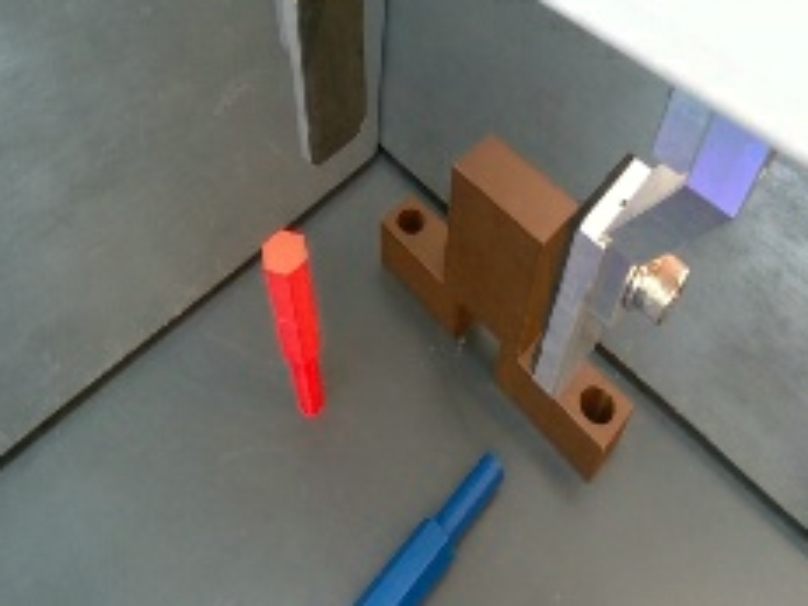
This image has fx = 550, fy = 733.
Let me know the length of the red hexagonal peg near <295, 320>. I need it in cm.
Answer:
9.6
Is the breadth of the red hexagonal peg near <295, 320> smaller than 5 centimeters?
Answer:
Yes.
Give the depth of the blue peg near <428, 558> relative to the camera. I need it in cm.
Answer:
27.3
